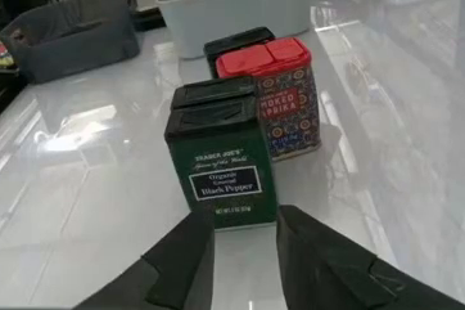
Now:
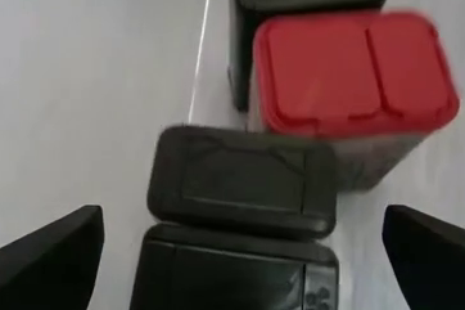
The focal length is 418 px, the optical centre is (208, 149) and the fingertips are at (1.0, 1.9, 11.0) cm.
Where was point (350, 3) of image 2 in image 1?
[257, 41]
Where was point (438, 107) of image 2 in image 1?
[299, 53]
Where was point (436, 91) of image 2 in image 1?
[297, 51]
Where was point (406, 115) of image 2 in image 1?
[285, 59]
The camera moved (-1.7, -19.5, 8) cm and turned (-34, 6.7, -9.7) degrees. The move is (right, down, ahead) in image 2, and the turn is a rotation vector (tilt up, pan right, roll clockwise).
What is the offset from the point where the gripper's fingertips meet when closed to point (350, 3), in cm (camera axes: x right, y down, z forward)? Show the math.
Same point in image 1: (257, 41)
Lens distortion: small
With the camera's turn undone = (257, 41) rotated by (34, -6.7, 9.7) degrees = (270, -305)
Parallax in y = -305 - 3 = -308 px
Pixels from centre = -305 - 149 = -454 px
Depth = (focal length * move down - pixels from centre * move ahead) / parallax = (418 * (-19.5) - (-454) * 8) / (-308) = (-8151 - (-3632)) / (-308) = -4519 / (-308) = 14.7 cm
Right of the camera = (x - centre x) * depth / focal length = (350 - 208) * 14.7 / 418 = 5.0 cm
Down from the camera = (y - centre y) * depth / focal length = (3 - 149) * 14.7 / 418 = -5.1 cm
From the fingertips = (right, down, depth) - fingertips = (5.0, -5.1, 14.7) - (1.0, 1.9, 11.0) = (4.0, -7.0, 3.7) cm
If I closed now, would that point be between the fingertips? no
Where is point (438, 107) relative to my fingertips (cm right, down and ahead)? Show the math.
Same point in image 1: (299, 53)
Lens distortion: small
With the camera's turn undone = (299, 53) rotated by (34, -6.7, 9.7) degrees = (320, -265)
Parallax in y = -265 - 107 = -372 px
Pixels from centre = -265 - 149 = -414 px
Depth = (focal length * move down - pixels from centre * move ahead) / parallax = (418 * (-19.5) - (-414) * 8) / (-372) = (-8151 - (-3312)) / (-372) = -4839 / (-372) = 13.0 cm
Right of the camera = (x - centre x) * depth / focal length = (438 - 208) * 13.0 / 418 = 7.2 cm
Down from the camera = (y - centre y) * depth / focal length = (107 - 149) * 13.0 / 418 = -1.3 cm
From the fingertips = (right, down, depth) - fingertips = (7.2, -1.3, 13.0) - (1.0, 1.9, 11.0) = (6.2, -3.2, 2.0) cm
If I closed now, would that point be between the fingertips? no
